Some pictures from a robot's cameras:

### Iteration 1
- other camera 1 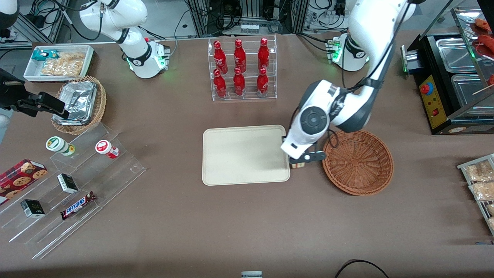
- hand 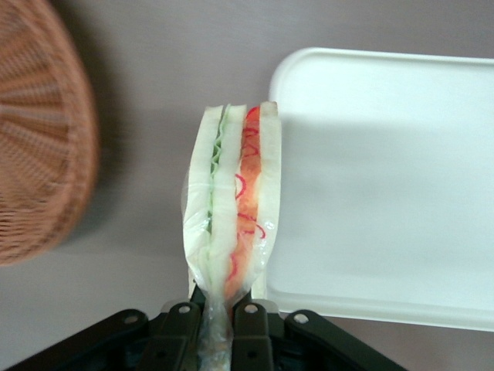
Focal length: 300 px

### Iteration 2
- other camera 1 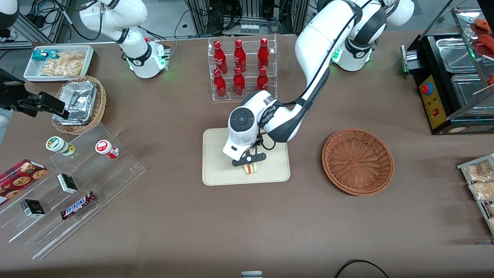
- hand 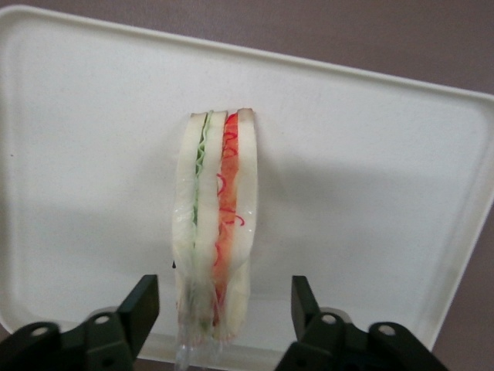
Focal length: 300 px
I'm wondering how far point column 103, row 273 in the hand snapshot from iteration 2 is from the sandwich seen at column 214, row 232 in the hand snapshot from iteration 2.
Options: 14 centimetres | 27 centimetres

14 centimetres

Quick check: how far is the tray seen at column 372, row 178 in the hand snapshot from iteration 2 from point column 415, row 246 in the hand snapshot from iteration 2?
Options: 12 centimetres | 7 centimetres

7 centimetres

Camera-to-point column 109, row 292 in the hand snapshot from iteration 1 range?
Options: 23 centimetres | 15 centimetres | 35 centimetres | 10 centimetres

35 centimetres

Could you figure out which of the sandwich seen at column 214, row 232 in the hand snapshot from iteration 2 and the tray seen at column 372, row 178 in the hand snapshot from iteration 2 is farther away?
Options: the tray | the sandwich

the tray

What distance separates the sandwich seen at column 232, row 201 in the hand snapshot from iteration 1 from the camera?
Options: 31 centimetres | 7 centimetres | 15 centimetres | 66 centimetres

15 centimetres

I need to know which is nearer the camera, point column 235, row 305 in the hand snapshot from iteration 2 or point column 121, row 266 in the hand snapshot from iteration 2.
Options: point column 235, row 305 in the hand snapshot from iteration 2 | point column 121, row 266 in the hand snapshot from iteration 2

point column 235, row 305 in the hand snapshot from iteration 2

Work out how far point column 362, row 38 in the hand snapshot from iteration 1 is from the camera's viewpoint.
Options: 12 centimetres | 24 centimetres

24 centimetres

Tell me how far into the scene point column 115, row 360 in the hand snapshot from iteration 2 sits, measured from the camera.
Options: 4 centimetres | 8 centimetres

8 centimetres

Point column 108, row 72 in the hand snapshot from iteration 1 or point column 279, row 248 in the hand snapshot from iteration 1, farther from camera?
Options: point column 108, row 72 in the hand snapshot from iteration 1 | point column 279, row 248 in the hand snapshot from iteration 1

point column 279, row 248 in the hand snapshot from iteration 1

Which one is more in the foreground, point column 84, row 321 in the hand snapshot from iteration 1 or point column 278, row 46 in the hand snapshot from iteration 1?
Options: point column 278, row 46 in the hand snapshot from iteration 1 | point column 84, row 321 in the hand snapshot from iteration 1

point column 278, row 46 in the hand snapshot from iteration 1

